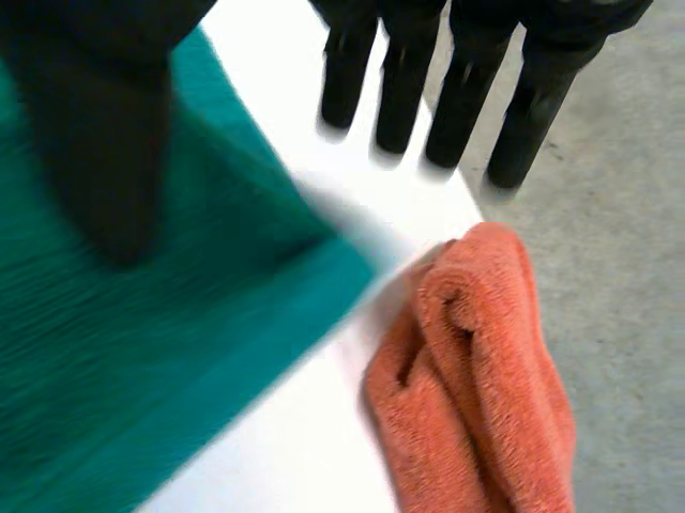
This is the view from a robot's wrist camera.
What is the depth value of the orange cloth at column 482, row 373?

Depth: 17.8 centimeters.

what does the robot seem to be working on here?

Handling or folding cloths

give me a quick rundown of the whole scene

Black gripper fingers reach in from the top over a white surface. A blurry teal cloth fills much of the left side, and a folded orange towel sits at the surface's edge. Grey concrete floor shows on the right.

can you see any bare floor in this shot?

Yes, on the right side.

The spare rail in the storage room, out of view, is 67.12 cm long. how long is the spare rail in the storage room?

The spare rail is 67.12 cm long.

